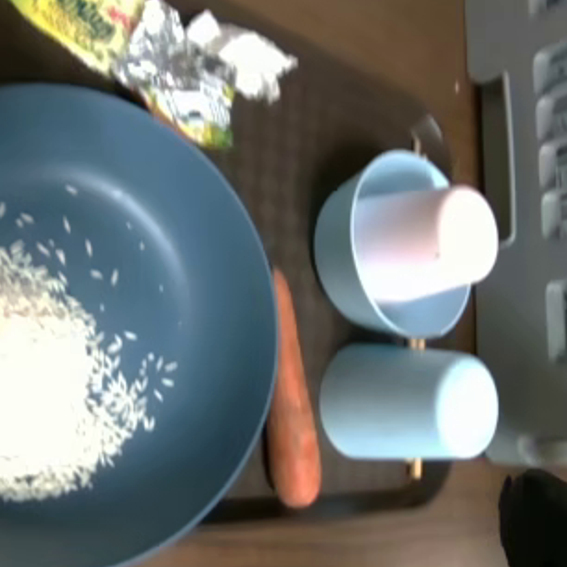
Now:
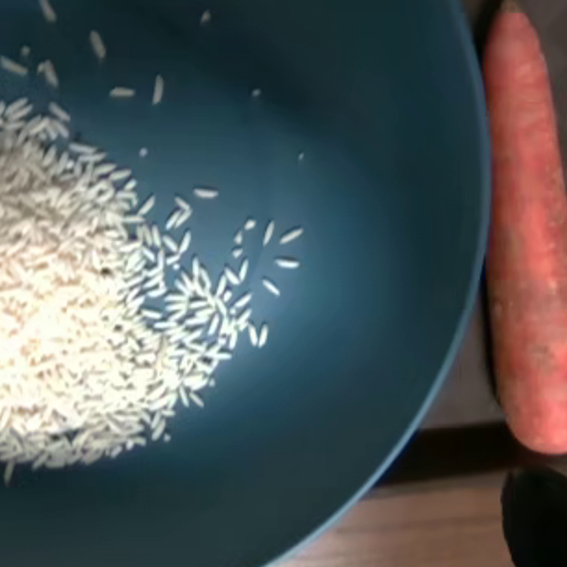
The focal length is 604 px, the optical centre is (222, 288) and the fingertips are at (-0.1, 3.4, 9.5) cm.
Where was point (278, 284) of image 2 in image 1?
[162, 394]
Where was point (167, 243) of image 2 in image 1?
[106, 360]
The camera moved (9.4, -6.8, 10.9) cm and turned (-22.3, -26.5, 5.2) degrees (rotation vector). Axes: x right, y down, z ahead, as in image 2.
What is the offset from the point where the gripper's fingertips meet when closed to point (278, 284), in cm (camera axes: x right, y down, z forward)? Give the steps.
Same point in image 1: (162, 394)
Lens distortion: small
With the camera's turn undone = (162, 394) rotated by (22.3, 26.5, -5.2) degrees = (455, 142)
Parallax in x = 455 − 278 = 177 px
Pixels from centre = 455 − 222 = 233 px
Depth = (focal length × move right − pixels from centre × move ahead) / parallax = (604 × 9.4 − 233 × 10.9) / 177 = (5677.6 − 2539.7) / 177 = 3137.9 / 177 = 17.7 cm
Right of the camera = (x − centre x) × depth / focal length = (278 − 222) × 17.7 / 604 = 1.6 cm
Down from the camera = (y − centre y) × depth / focal length = (284 − 288) × 17.7 / 604 = -0.1 cm
From the fingertips = (right, down, depth) − fingertips = (1.6, -0.1, 17.7) − (-0.1, 3.4, 9.5) = (1.7, -3.5, 8.2) cm
Between the fingers? no
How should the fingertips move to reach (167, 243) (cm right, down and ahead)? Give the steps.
Same point in image 1: (106, 360)
Lens distortion: small
With the camera's turn undone = (106, 360) rotated by (22.3, 26.5, -5.2) degrees = (391, 113)
Parallax in x = 391 − 167 = 224 px
Pixels from centre = 391 − 222 = 169 px
Depth = (focal length × move right − pixels from centre × move ahead) / parallax = (604 × 9.4 − 169 × 10.9) / 224 = (5677.6 − 1842.1) / 224 = 3835.5 / 224 = 17.1 cm
Right of the camera = (x − centre x) × depth / focal length = (167 − 222) × 17.1 / 604 = -1.6 cm
Down from the camera = (y − centre y) × depth / focal length = (243 − 288) × 17.1 / 604 = -1.3 cm
From the fingertips = (right, down, depth) − fingertips = (-1.6, -1.3, 17.1) − (-0.1, 3.4, 9.5) = (-1.5, -4.7, 7.6) cm
Between the fingers? no
